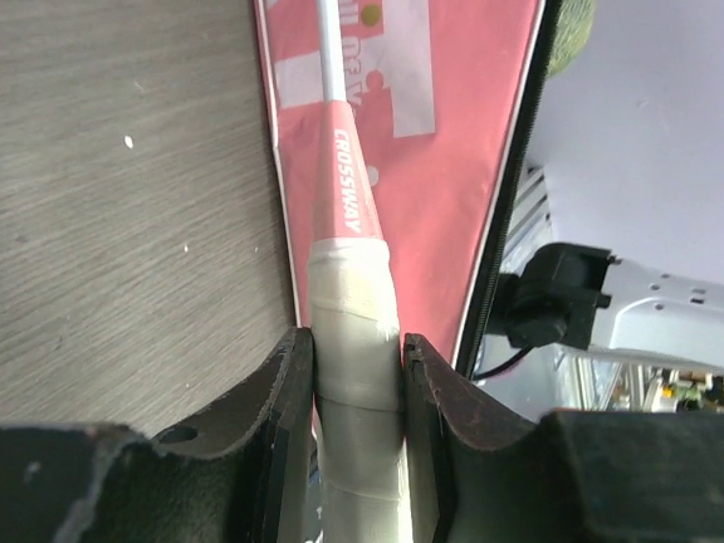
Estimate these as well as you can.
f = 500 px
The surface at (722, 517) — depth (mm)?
I'd say 30 millimetres.
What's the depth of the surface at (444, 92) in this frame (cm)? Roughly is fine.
The surface at (444, 92) sits about 27 centimetres away.
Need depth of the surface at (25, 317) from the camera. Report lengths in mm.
Roughly 218 millimetres from the viewpoint.
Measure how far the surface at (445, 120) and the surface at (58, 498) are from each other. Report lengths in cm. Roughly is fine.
approx 26 centimetres
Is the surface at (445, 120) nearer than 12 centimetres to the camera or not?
No
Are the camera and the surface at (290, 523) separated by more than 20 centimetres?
No
